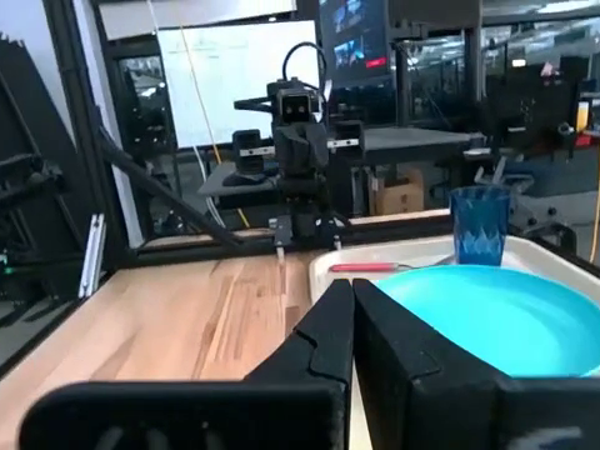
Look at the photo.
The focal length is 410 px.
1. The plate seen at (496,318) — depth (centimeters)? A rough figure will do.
45 centimeters
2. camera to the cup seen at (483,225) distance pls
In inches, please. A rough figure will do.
21 inches
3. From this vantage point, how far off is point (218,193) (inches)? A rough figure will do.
43 inches
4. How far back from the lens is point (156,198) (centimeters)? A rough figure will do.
73 centimeters
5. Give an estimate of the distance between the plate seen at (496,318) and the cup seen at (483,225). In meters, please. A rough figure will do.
0.13 meters
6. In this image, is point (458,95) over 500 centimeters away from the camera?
no
